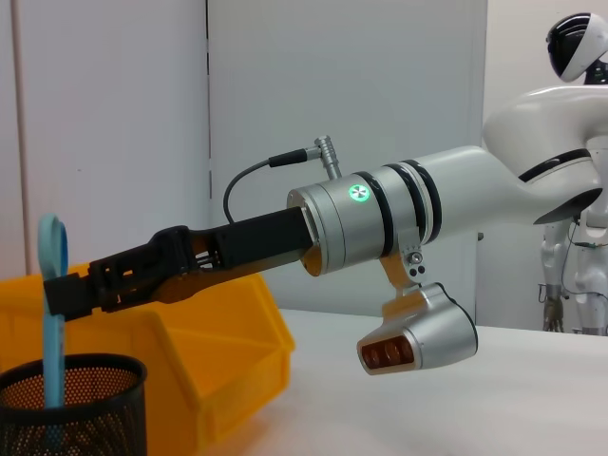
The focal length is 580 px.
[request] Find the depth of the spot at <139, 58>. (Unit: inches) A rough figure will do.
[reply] That's 27 inches.
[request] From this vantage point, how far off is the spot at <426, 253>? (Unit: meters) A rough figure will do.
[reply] It's roughly 0.81 meters from the lens.
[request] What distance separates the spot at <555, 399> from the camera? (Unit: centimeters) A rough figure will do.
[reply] 53 centimeters, roughly.
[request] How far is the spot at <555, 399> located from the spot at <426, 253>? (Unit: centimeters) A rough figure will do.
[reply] That's roughly 31 centimeters.
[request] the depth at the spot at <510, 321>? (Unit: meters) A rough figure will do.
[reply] Roughly 2.47 meters from the viewpoint.
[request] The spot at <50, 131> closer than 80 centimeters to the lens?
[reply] yes
